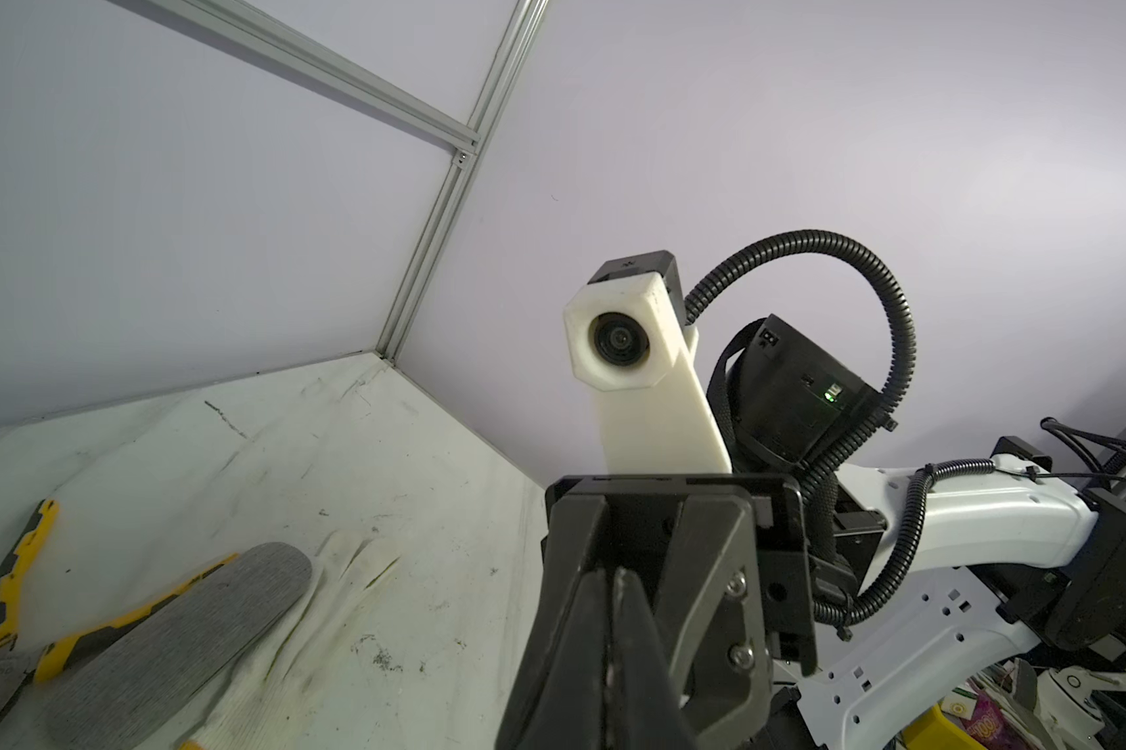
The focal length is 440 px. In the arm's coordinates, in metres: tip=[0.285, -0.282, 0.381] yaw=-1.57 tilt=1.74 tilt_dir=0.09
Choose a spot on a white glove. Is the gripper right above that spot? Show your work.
White glove: pixel (276, 688)
Spot straight below the gripper: below the image
Error right in the image ≈ -0.098 m
Error up in the image ≈ 0.185 m
Image right, in the arm's axes = (cos(yaw), sin(yaw)) = (cos(-1.57), sin(-1.57)) = (0.001, -1.000)
Image up, in the arm's axes = (-sin(yaw), cos(yaw)) = (1.000, 0.001)
Move = error right × image right + error up × image up = -0.098 × (0.001, -1.000) + 0.185 × (1.000, 0.001) = (0.185, 0.098) m
New position = tip + move = (0.285, -0.282) + (0.185, 0.098) = (0.470, -0.184) m
Distance to move = √(0.185² + 0.098²) = 0.209 m
Lined up (within 0.02 m)? 0.209 ≥ 0.02, so no
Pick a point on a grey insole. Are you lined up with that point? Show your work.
Grey insole: pixel (122, 696)
Spot straight below the gripper: below the image
Error right in the image ≈ -0.169 m
Error up in the image ≈ 0.140 m
Image right, in the arm's axes = (cos(yaw), sin(yaw)) = (cos(-1.57), sin(-1.57)) = (0.001, -1.000)
Image up, in the arm's axes = (-sin(yaw), cos(yaw)) = (1.000, 0.001)
Move = error right × image right + error up × image up = -0.169 × (0.001, -1.000) + 0.140 × (1.000, 0.001) = (0.140, 0.169) m
New position = tip + move = (0.285, -0.282) + (0.140, 0.169) = (0.425, -0.113) m
Distance to move = √(0.140² + 0.169²) = 0.219 m
Lined up (within 0.02 m)? 0.219 ≥ 0.02, so no
